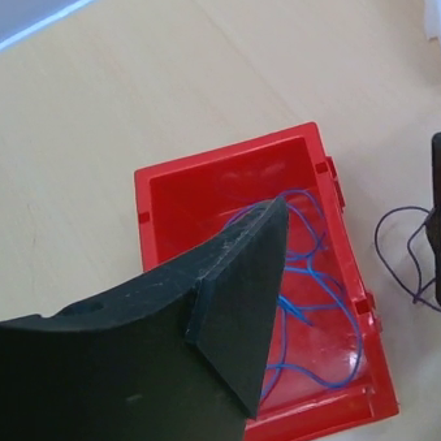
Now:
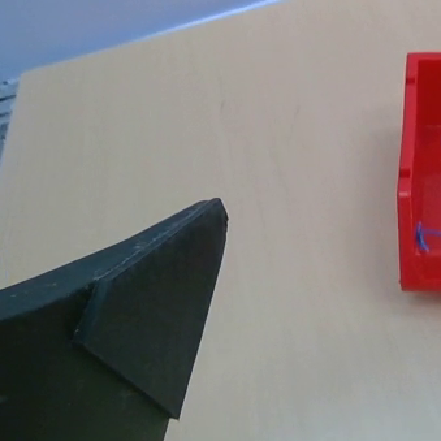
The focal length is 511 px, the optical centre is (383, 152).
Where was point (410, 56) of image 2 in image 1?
[139, 175]
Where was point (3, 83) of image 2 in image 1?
out of view
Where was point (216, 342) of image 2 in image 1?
out of view
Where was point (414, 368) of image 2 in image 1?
out of view
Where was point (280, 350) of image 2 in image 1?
out of view
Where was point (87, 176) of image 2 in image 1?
out of view
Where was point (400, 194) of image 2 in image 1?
hidden
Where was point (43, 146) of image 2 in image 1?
out of view
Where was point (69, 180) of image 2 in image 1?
out of view
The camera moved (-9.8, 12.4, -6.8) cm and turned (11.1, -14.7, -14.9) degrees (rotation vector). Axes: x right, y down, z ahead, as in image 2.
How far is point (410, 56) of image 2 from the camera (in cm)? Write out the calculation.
Match in image 1: (139, 175)
Lens distortion: small
Without the rotation = (139, 175) rotated by (-11.1, 14.7, 14.9) degrees = (272, 226)
Shift in y = 226 - 56 = 170 px
Pixels from centre = 226 - 152 = 74 px
Depth = (focal length * move down - pixels from centre * move ahead) / shift = (511 * 12.4 - 74 * (-6.8)) / 170 = (6336.4 - (-503.2)) / 170 = 6839.6 / 170 = 40.2 cm
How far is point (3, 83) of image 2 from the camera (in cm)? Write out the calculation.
Match in image 1: out of view, so can't triangulate
Depth: about 59.0 cm
